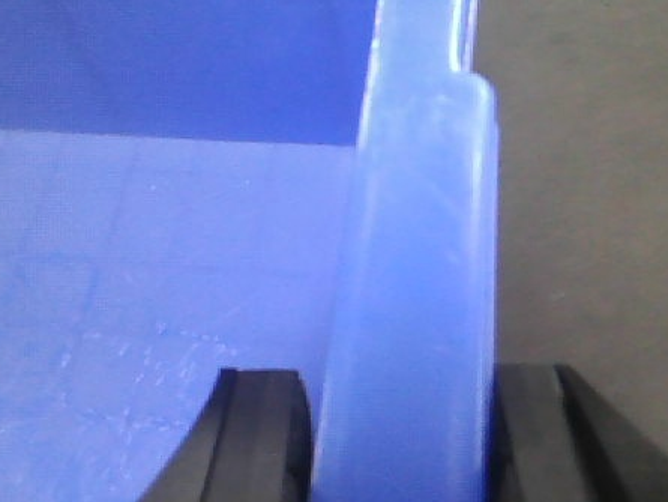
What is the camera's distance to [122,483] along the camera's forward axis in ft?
0.88

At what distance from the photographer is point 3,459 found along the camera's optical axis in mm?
277

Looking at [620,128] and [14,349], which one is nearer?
[14,349]

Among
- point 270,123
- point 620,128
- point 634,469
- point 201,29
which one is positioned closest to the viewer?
point 634,469

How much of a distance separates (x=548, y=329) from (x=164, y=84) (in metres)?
0.28

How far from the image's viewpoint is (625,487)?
7.9cm

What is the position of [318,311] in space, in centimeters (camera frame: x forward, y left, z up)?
(29.0, 0.6, -2.3)

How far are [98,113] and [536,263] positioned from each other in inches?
11.41

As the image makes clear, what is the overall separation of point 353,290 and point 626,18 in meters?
0.61

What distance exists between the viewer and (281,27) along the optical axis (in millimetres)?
258

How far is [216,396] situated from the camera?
0.346 ft

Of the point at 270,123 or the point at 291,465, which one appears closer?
the point at 291,465

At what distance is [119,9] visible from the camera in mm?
259

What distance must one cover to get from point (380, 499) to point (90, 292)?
0.23 meters

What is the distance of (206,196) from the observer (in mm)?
314

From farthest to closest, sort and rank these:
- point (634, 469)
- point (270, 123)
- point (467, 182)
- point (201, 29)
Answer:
point (270, 123), point (201, 29), point (467, 182), point (634, 469)

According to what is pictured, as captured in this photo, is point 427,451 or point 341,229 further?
point 341,229

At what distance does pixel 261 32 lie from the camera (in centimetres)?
26.1

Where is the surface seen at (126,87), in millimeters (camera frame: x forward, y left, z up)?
(298, 82, 65)

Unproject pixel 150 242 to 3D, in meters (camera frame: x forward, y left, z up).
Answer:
(0.307, 0.074, 0.004)

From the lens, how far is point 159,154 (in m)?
0.33

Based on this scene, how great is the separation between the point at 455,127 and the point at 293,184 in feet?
0.68
